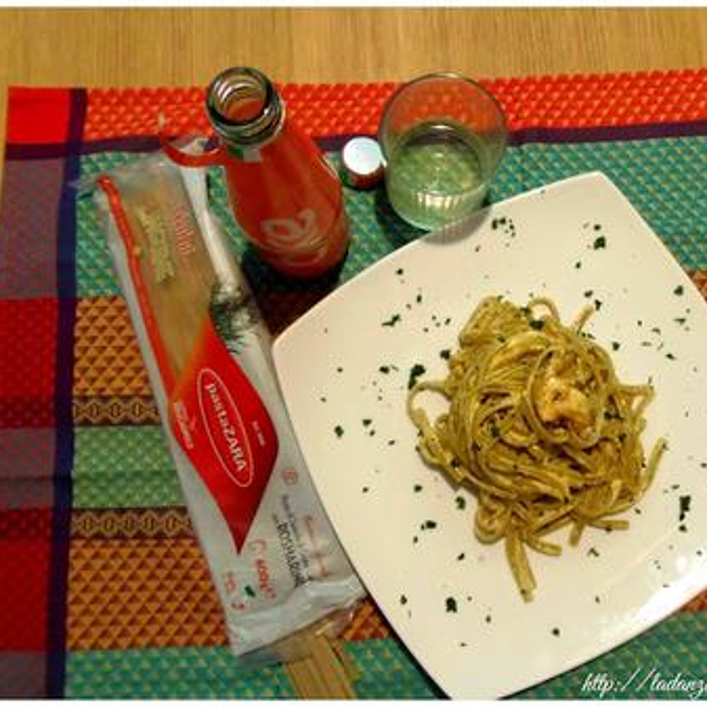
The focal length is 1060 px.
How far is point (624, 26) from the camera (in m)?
0.60
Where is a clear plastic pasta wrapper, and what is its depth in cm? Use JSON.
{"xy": [225, 414], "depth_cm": 54.0}
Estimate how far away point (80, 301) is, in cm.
55.9
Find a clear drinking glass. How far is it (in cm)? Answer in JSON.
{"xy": [441, 147], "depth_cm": 55.8}
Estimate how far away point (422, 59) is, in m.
0.59
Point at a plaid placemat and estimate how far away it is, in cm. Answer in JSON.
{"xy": [684, 177], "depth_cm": 57.5}
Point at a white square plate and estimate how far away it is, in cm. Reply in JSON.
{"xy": [412, 494], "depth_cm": 52.9}
